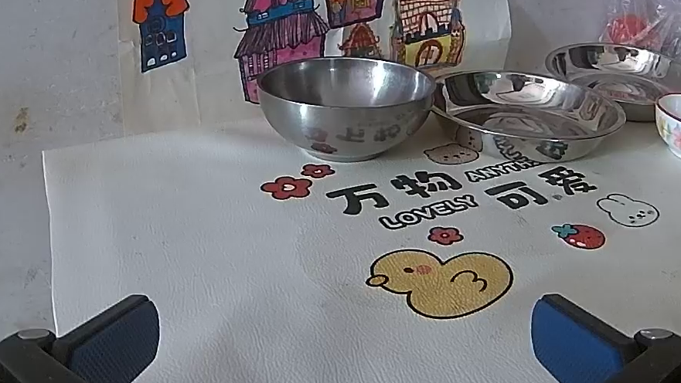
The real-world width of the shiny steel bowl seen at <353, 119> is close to 11.1 centimeters.
